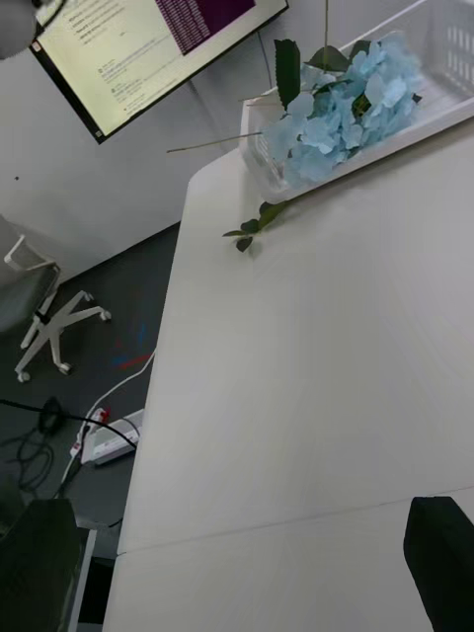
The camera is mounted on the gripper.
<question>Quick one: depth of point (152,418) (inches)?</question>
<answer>Roughly 19.1 in from the viewpoint.</answer>
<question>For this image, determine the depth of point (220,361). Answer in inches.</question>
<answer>Looks like 19.3 in.</answer>
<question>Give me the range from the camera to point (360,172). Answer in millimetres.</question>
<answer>About 608 mm from the camera.</answer>
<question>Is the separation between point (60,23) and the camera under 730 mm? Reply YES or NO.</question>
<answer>NO</answer>
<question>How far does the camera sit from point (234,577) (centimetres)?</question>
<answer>About 31.2 cm from the camera.</answer>
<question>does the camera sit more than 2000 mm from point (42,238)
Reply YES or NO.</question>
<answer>YES</answer>
